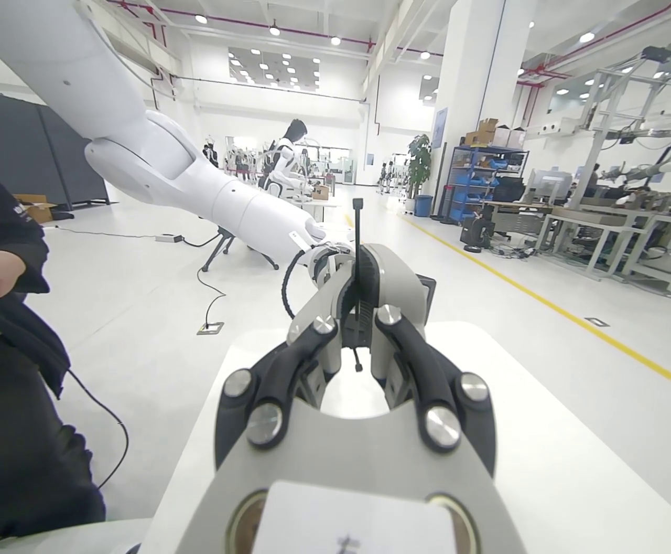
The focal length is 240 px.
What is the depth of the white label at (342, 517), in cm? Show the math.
Physical size ≈ 3.5 cm
Opposite edges: (262, 517), (450, 517)
Size in the image = 450 - 262 = 188 px
Distance from the camera = focal length * physical size / size in the image = 240 * 3.5 / 188 = 4.5 cm
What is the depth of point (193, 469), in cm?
28.4
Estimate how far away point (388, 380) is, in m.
0.09
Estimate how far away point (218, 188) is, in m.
0.35
